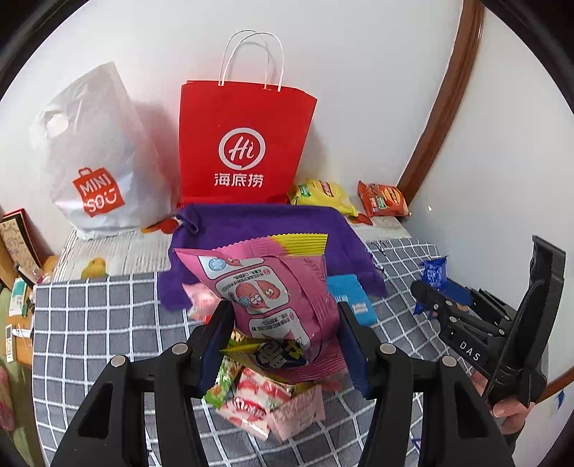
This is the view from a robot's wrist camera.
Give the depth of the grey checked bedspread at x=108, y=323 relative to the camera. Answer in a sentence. The depth of the grey checked bedspread at x=108, y=323 is 23.2 cm.
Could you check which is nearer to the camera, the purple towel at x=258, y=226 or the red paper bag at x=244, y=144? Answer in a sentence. Looking at the purple towel at x=258, y=226 and the red paper bag at x=244, y=144, what sits nearer the lens is the red paper bag.
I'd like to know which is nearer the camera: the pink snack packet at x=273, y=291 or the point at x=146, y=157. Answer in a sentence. Out of the pink snack packet at x=273, y=291 and the point at x=146, y=157, closest to the camera is the pink snack packet at x=273, y=291.
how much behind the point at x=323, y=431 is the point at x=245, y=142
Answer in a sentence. Relative to the point at x=323, y=431, the point at x=245, y=142 is further back by 15.6 cm.
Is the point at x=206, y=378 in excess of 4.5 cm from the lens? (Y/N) Y
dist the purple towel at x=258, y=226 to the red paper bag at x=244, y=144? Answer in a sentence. From the purple towel at x=258, y=226 to the red paper bag at x=244, y=144 it is 16.7 cm.
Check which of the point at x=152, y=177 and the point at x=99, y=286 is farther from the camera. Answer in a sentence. Comparing how far the point at x=152, y=177 and the point at x=99, y=286 are from the camera, the farther is the point at x=152, y=177.
